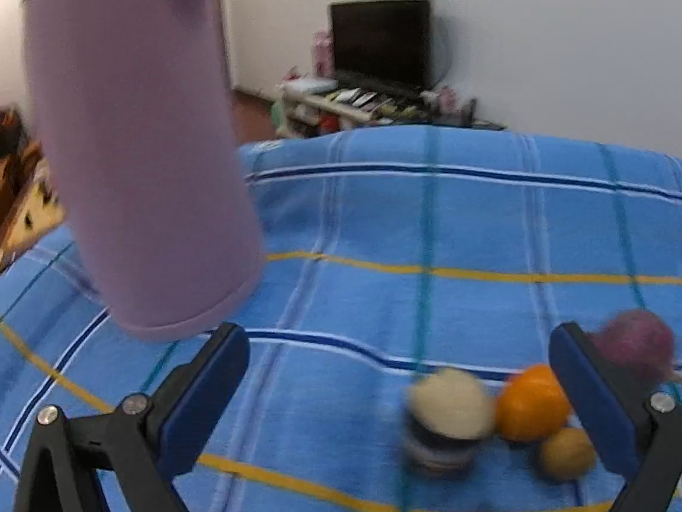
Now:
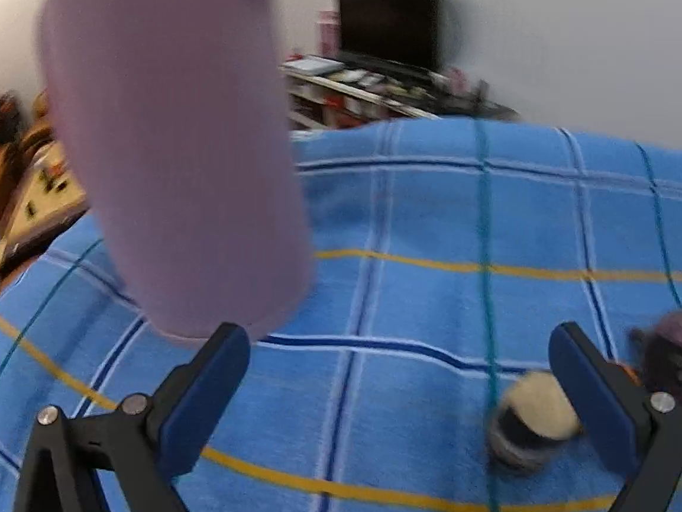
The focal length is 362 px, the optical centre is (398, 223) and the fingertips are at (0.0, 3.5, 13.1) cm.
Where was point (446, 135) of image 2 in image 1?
[396, 141]
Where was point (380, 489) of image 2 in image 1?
[284, 474]
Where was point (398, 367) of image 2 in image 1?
[321, 360]
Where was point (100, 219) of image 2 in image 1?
[73, 221]
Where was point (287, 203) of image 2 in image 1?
[229, 204]
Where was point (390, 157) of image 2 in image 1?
[340, 163]
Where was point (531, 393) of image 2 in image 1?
[439, 392]
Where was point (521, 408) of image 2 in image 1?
[426, 406]
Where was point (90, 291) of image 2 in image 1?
[64, 284]
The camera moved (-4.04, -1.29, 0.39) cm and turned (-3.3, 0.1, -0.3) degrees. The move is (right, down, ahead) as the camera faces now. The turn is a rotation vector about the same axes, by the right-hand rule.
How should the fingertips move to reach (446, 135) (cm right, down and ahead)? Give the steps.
Match in image 1: (396, 141)
Lens distortion: small
With the camera's turn undone = (396, 141) rotated by (3.3, -0.1, 0.3) degrees = (396, 119)
Shift in x = 396 − 446 = -50 px
Pixels from centre = 396 − 398 = -2 px
Depth = (focal length × move right − pixels from centre × move ahead) ÷ shift = (362 × (-4.04) − (-2) × 0.39) ÷ (-50) = (-1462.48 − (-0.78)) ÷ (-50) = -1461.7 ÷ (-50) = 29.2 cm
Right of the camera ≈ 4.0 cm
Down from the camera ≈ -7.3 cm
From the fingertips = (right, down, depth) − fingertips = (4.0, -7.3, 29.2) − (0.0, 3.5, 13.1) = (4.0, -10.8, 16.1) cm
Between the fingers? no
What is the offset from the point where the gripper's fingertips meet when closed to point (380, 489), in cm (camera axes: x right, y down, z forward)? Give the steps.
Match in image 1: (284, 474)
Lens distortion: too large to triangulate
Depth by eye ≈ 12.0 cm
Right of the camera ≈ -0.8 cm
Down from the camera ≈ 11.0 cm
From the fingertips = (right, down, depth) − fingertips = (-0.8, 11.0, 12.0) − (0.0, 3.5, 13.1) = (-0.8, 7.5, -1.1) cm
Between the fingers? no
